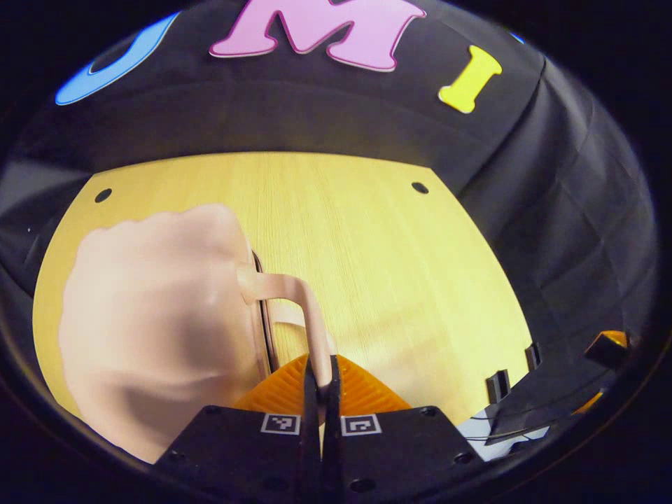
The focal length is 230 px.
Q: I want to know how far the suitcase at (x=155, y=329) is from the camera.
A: 15.3cm
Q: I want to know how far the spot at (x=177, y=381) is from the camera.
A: 13.8cm
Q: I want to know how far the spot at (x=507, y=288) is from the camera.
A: 40.4cm
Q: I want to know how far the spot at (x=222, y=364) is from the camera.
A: 16.4cm
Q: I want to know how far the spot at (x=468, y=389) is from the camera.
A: 25.0cm
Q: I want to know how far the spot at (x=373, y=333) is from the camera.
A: 27.9cm
